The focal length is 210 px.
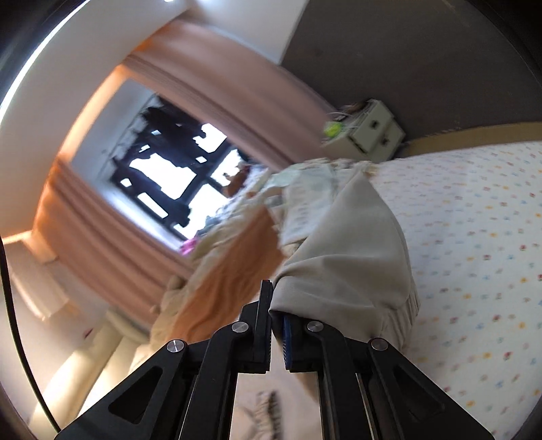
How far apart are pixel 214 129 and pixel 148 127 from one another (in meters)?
1.040

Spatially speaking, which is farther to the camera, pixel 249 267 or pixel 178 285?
pixel 178 285

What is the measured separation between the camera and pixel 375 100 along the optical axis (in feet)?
3.451

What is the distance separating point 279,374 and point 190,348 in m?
0.339

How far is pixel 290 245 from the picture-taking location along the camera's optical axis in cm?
57.1

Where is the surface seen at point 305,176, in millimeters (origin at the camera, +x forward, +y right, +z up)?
(726, 110, 208)

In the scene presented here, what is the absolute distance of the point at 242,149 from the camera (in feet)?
4.529

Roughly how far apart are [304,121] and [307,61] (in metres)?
0.503

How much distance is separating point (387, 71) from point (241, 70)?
105.5 cm

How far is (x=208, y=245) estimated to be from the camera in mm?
1090

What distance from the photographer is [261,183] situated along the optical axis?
5.001ft

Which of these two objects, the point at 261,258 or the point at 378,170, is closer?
the point at 378,170

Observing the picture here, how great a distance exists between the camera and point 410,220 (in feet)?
0.998

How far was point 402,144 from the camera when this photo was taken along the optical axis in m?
1.195

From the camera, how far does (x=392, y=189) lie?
400mm

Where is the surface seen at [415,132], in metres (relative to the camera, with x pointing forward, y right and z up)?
(1.066, 0.958, 0.694)

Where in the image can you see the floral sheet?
(481, 237)

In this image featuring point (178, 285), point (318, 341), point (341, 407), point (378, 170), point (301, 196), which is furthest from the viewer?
point (178, 285)
